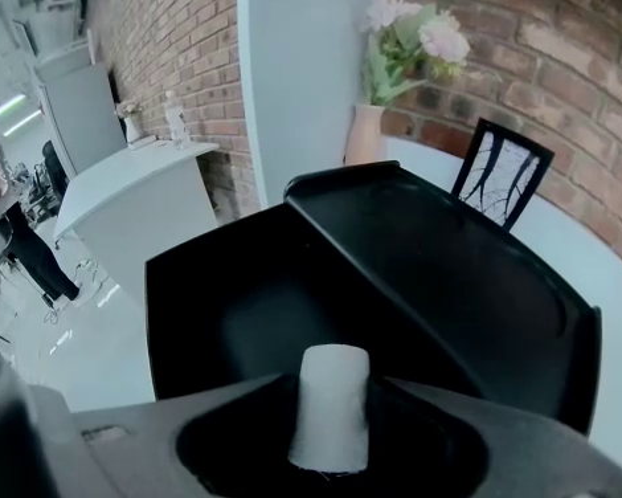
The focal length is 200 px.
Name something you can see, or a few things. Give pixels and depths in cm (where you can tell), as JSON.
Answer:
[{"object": "small white cylinder", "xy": [334, 400], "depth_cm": 7.9}, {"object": "lid", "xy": [438, 268]}]

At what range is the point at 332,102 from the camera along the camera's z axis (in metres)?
0.24

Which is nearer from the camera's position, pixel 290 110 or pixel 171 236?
pixel 290 110

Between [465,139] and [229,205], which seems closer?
[465,139]

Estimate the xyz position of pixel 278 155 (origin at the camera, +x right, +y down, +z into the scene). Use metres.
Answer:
(-0.036, -0.103, 0.214)

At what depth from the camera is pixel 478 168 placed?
0.25 m

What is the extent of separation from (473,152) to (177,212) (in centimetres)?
83.4

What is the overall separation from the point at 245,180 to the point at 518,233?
0.85m

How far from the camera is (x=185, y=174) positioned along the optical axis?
63.9 cm

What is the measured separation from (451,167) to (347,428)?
40.8cm

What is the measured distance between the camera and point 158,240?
2.069 feet

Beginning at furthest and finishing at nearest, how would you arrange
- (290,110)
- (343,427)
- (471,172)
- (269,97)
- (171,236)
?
1. (171,236)
2. (471,172)
3. (290,110)
4. (269,97)
5. (343,427)

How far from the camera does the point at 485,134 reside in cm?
21.9

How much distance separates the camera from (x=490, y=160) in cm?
23.2

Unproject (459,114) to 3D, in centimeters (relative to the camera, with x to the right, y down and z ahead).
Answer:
(26.0, -25.5, 27.7)

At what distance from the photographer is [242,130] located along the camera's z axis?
0.64 m

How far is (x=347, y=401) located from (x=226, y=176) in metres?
0.93

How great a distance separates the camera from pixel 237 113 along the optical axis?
1.992 ft
